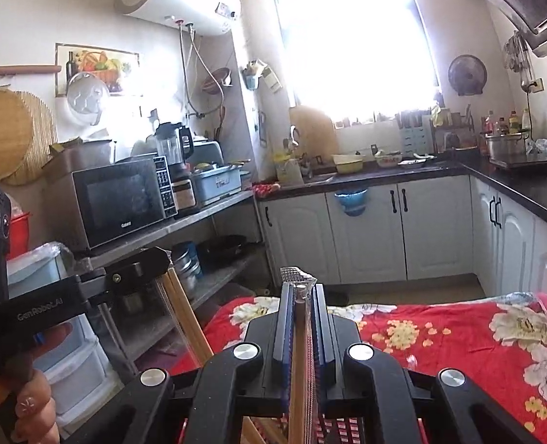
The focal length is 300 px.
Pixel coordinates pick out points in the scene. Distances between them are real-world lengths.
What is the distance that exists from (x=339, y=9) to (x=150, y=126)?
5.586ft

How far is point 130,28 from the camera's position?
1.363m

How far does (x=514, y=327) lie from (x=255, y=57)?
240.5cm

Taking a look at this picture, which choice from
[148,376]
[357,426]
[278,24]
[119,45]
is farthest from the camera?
[278,24]

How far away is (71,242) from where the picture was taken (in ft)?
2.863

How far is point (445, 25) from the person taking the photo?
59.80 inches

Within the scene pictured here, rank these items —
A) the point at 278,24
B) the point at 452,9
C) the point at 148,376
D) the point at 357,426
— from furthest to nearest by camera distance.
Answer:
1. the point at 278,24
2. the point at 452,9
3. the point at 357,426
4. the point at 148,376

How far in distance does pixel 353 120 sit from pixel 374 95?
0.817ft

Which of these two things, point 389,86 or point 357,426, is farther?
point 389,86

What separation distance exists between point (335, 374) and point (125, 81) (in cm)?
176.3

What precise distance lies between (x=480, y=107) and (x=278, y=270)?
1786 millimetres

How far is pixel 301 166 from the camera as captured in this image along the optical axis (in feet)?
6.832

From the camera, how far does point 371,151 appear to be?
198.3cm

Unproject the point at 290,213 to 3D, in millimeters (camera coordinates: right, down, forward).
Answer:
(98, -49, 1786)

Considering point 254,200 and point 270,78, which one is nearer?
point 254,200

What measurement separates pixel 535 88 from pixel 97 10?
99.46 inches

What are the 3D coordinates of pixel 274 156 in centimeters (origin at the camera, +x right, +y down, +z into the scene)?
(0.3, -50.2, 225.2)

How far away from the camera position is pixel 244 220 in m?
1.905

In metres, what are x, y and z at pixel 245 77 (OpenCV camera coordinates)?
(-0.225, -1.057, 2.002)

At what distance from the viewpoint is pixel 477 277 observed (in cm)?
142.1

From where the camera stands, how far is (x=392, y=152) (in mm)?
1930

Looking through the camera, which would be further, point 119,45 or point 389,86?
point 389,86

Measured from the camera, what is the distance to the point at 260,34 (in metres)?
2.095
